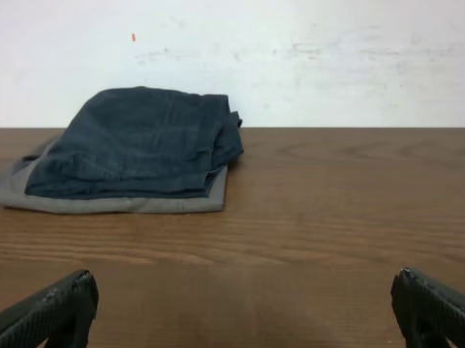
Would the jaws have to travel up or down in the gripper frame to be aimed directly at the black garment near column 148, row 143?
down

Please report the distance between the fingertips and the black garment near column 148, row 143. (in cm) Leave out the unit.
39.0

